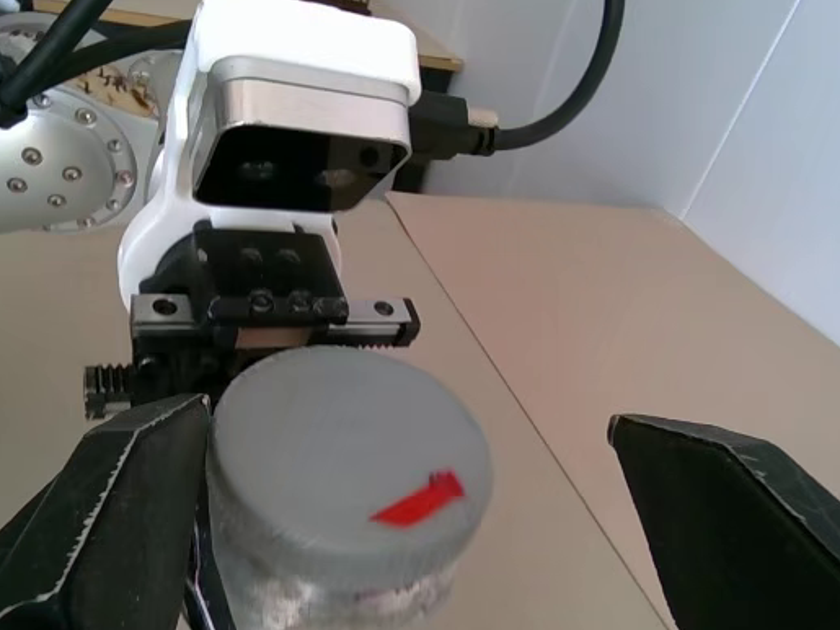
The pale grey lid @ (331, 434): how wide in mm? 45
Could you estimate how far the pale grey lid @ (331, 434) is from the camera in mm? 107
